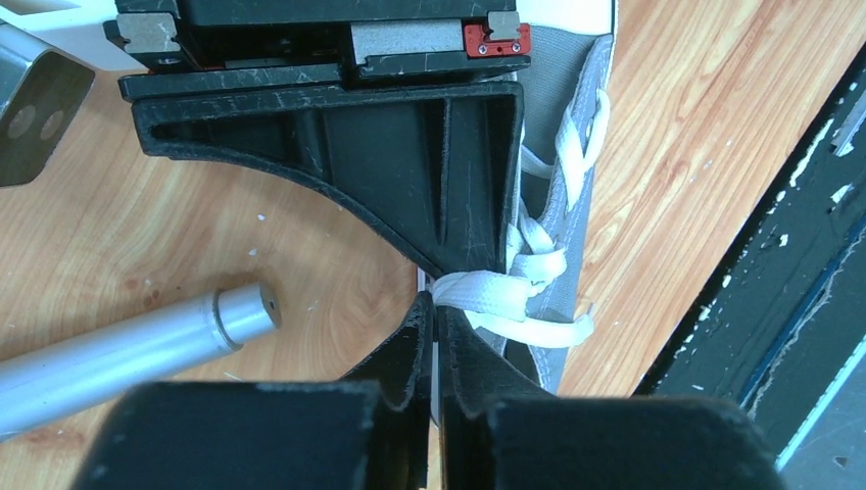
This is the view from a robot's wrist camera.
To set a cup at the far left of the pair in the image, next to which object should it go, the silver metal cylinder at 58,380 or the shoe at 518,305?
the silver metal cylinder
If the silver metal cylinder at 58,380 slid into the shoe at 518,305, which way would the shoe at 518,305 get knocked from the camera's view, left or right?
right
